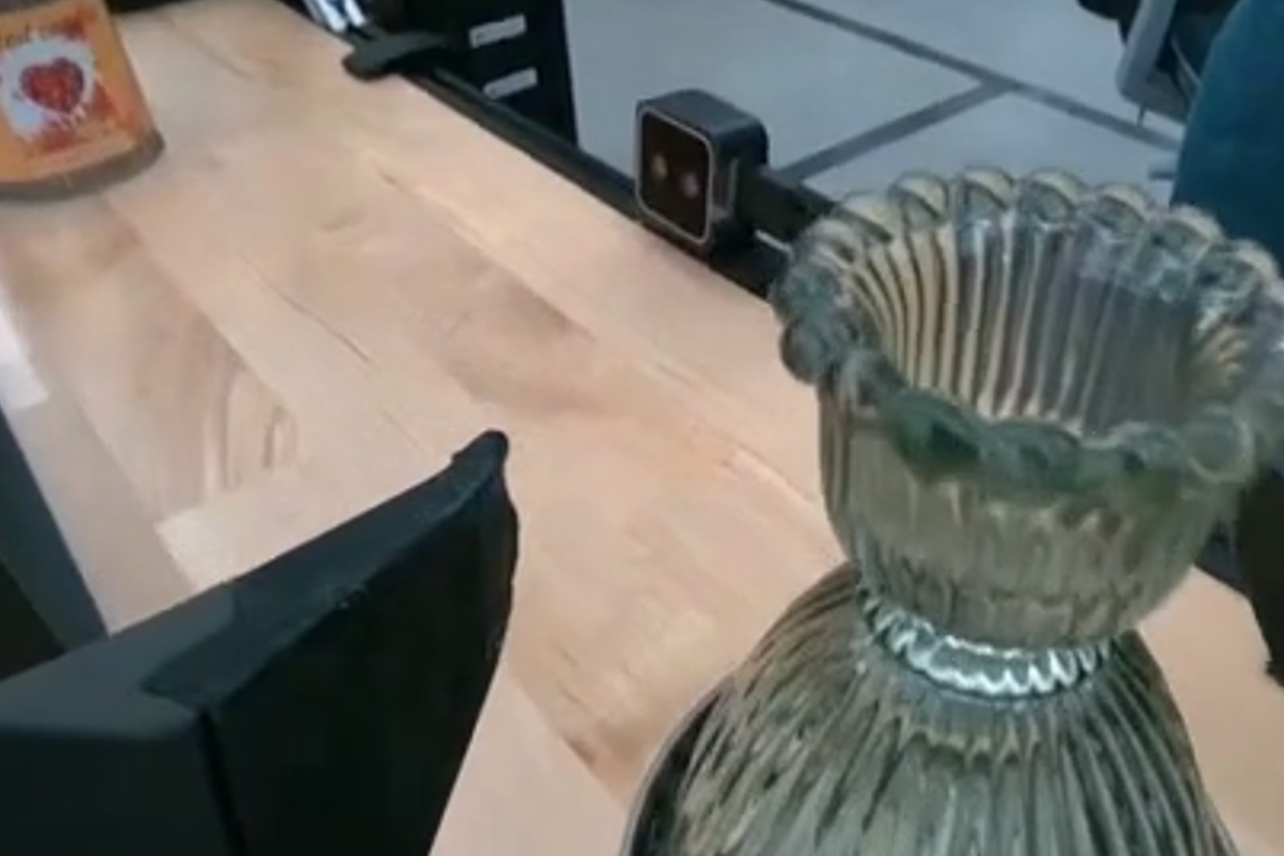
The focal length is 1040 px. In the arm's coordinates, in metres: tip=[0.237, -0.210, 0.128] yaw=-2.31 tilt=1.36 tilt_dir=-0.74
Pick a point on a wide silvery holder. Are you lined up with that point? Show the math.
Wide silvery holder: pixel (1052, 346)
Where the gripper would land if it went straight down: (890, 506)
Error right in the picture ≈ 0.012 m
Error up in the picture ≈ -0.010 m (measured in the arm's xy plane; from this camera angle, the point appears above the landing spot)
Picture right, in the arm's axes = (cos(yaw), sin(yaw)) = (cos(-2.31), sin(-2.31)) = (-0.674, -0.739)
Picture up, in the arm's axes = (-sin(yaw), cos(yaw)) = (0.739, -0.674)
Move = error right · picture right + error up · picture up = 0.012 · (-0.674, -0.739) + (-0.010) · (0.739, -0.674) = (-0.015, -0.002) m
Goal = tip + move = (0.237, -0.210) + (-0.015, -0.002) = (0.222, -0.212) m
Length of the move = √((-0.015)² + (-0.002)²) = 0.015 m
Lined up (within 0.02 m)? 0.015 < 0.02, so yes
